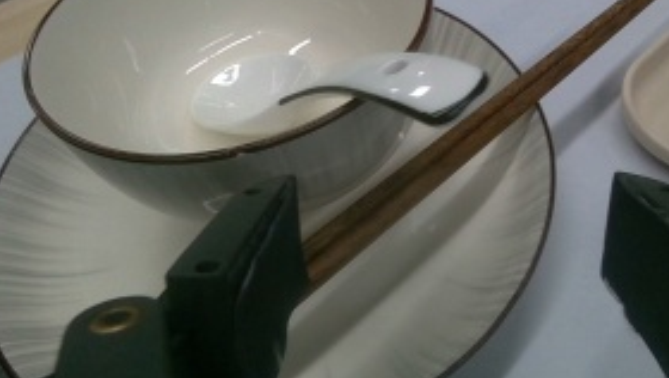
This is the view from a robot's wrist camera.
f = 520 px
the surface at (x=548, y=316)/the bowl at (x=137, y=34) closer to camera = surface at (x=548, y=316)
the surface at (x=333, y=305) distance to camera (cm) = 16.7
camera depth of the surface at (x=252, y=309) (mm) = 77
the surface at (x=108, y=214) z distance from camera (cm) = 19.8
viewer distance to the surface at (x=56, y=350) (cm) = 16.1
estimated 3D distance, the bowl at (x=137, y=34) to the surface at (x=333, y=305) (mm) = 112
